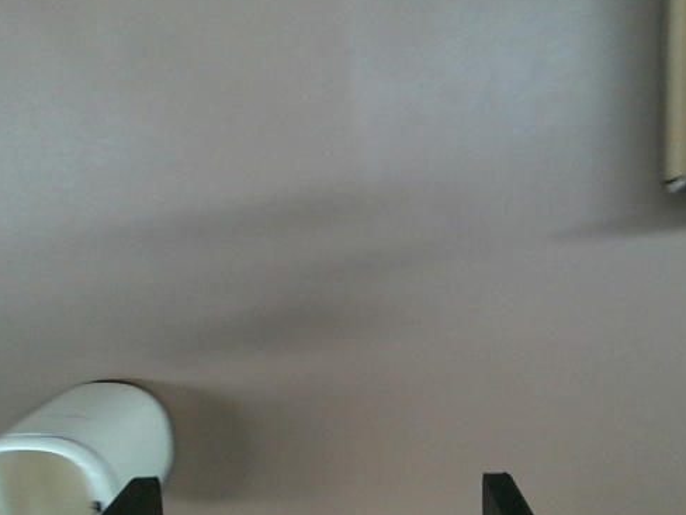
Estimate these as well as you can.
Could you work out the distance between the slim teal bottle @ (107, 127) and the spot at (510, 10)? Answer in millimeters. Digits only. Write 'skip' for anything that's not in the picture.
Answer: skip
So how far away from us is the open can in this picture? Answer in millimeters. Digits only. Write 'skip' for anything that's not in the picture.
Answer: 463
